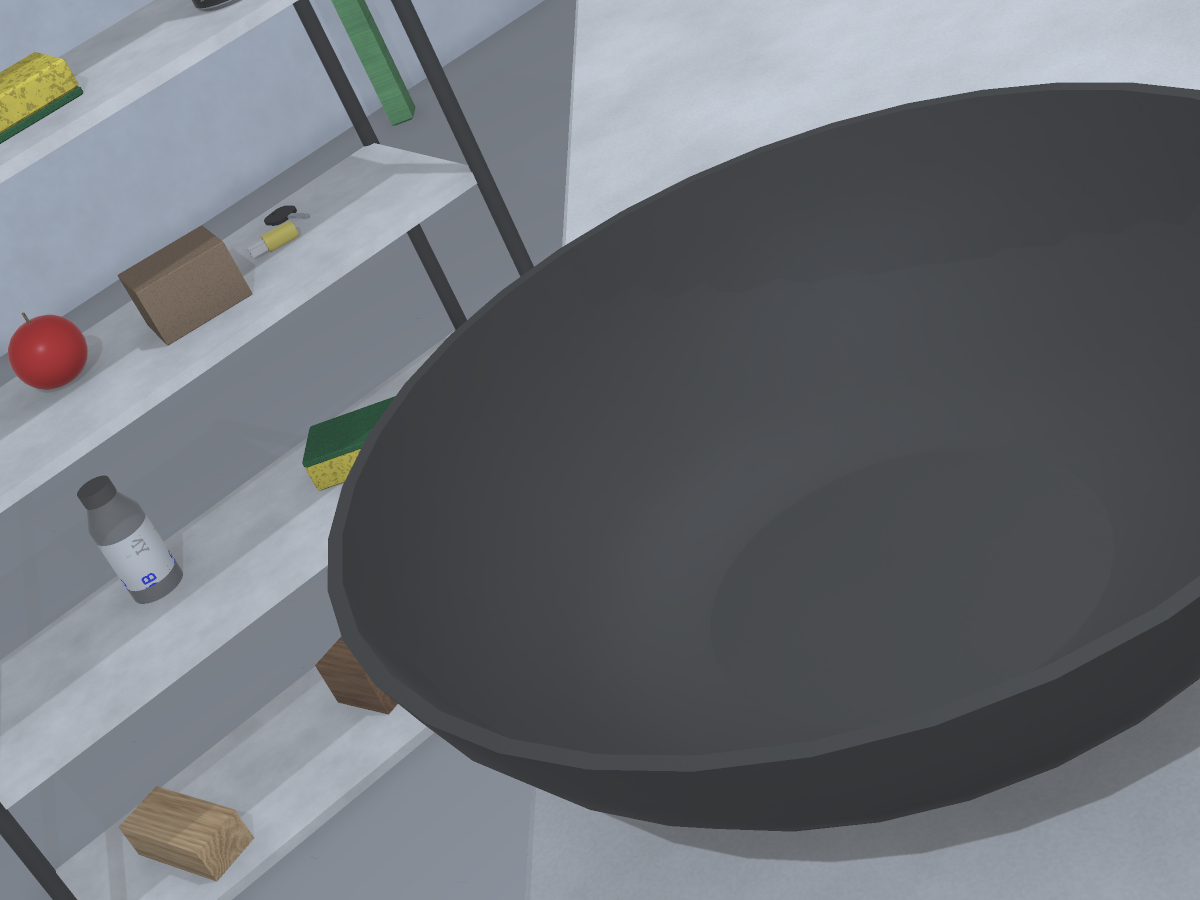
From where the camera is, is point [1173, 437] the more distant one compared to point [74, 488]? (yes/no)
Answer: No.
Which sits further from the lens, point [682, 657] or point [791, 119]?
Answer: Point [791, 119].
Quick check: how far is the bowl at pixel [812, 474] from point [74, 488], in centimetres?
Answer: 206.6 cm.
Where along the depth axis is the bowl at pixel [812, 474], counting from the camera, in centimetres?
Answer: 38.3 cm.
Looking at this photo, what's the depth of point [427, 333], in centimetres?
Answer: 229.2 cm.
